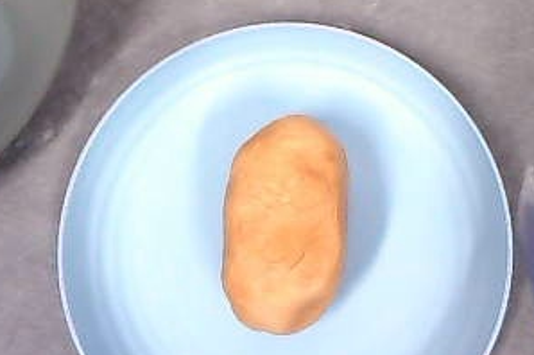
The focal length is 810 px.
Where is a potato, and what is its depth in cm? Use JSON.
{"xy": [287, 196], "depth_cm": 32.7}
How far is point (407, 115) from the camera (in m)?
0.385
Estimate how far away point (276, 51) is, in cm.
39.9
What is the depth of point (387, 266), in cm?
36.6
